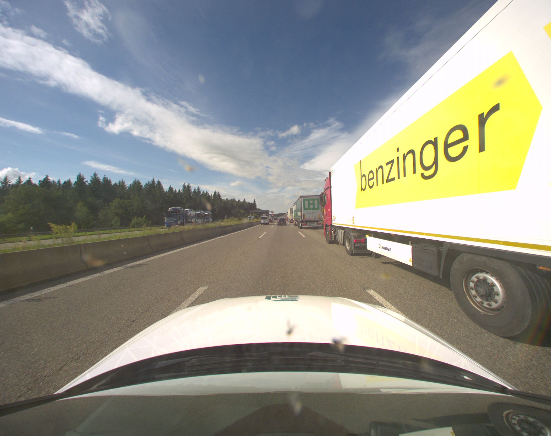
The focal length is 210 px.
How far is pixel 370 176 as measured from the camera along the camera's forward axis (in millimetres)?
5795

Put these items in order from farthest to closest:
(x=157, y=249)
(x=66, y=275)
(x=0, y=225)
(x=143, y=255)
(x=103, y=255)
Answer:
1. (x=0, y=225)
2. (x=157, y=249)
3. (x=143, y=255)
4. (x=103, y=255)
5. (x=66, y=275)

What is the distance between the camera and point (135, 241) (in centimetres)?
956

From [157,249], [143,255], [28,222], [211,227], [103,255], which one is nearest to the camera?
[103,255]

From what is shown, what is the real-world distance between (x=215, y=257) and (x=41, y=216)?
7807 centimetres

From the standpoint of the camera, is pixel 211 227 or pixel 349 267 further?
pixel 211 227

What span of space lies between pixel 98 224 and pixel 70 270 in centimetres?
9088

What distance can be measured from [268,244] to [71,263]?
7.93 meters

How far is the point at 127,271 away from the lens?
247 inches

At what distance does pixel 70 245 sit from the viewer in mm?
6579

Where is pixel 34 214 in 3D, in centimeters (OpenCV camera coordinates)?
(-6637, -68, 5596)

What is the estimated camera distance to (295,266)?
638 centimetres

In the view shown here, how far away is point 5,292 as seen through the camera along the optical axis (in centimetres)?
474

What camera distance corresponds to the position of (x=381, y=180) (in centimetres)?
523

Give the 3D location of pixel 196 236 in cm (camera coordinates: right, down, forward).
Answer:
(-647, 152, 1620)

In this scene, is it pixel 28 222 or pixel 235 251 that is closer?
pixel 235 251

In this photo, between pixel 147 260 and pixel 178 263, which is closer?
pixel 178 263

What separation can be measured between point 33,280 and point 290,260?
23.4ft

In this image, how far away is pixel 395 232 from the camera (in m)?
4.66

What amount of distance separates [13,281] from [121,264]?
2.62m

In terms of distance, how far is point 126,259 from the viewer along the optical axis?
28.0ft

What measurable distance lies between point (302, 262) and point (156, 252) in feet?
24.9

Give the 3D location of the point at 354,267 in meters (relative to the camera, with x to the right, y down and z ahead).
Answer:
(2.24, 1.49, 6.15)
